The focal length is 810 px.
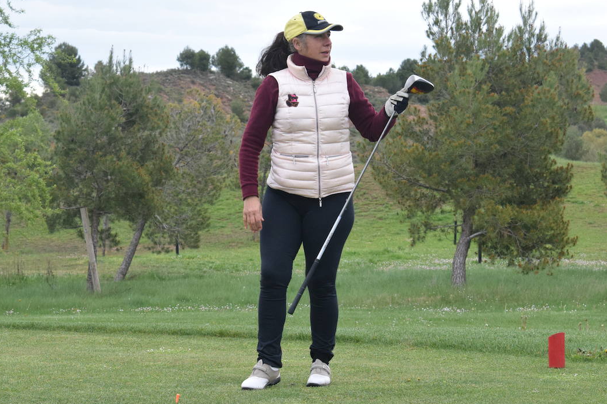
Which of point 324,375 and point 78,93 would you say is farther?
point 78,93

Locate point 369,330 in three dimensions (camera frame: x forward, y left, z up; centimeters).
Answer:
(961, -78, -153)

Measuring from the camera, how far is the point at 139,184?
81.5 ft

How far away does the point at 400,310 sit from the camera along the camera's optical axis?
1775 centimetres

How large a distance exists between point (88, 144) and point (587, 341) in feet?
65.5

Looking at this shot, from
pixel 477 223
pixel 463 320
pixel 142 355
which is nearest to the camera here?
pixel 142 355

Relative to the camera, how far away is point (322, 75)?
17.9 feet

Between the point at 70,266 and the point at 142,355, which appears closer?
the point at 142,355

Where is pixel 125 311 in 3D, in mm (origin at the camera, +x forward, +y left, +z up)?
(18191, 3985, -2445)

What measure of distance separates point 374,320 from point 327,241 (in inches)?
350

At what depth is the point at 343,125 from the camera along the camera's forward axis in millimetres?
5407

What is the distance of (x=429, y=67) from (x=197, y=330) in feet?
45.7

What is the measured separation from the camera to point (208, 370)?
601 cm

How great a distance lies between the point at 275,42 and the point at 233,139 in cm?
5565

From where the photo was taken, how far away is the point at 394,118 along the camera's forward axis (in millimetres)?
5658

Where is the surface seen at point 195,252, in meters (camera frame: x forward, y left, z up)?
(45.00, 5.96, -2.82)

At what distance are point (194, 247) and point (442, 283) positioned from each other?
521 inches

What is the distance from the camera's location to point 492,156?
21.3m

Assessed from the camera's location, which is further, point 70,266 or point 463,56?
point 70,266

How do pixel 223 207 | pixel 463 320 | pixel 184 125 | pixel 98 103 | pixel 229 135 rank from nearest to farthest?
pixel 463 320, pixel 98 103, pixel 184 125, pixel 229 135, pixel 223 207

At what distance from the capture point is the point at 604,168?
24068mm

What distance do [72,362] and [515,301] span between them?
1465 cm

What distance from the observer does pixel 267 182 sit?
18.2 ft
